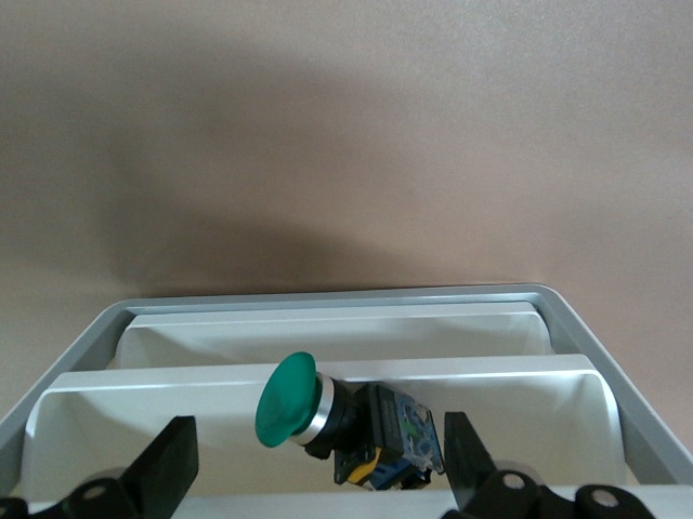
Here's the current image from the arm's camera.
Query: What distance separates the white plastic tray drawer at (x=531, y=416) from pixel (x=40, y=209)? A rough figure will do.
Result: 11 in
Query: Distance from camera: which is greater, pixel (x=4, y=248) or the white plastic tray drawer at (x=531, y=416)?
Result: Pixel (x=4, y=248)
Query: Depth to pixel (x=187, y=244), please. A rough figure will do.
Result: 10 in
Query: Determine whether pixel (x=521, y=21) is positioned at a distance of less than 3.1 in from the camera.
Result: No
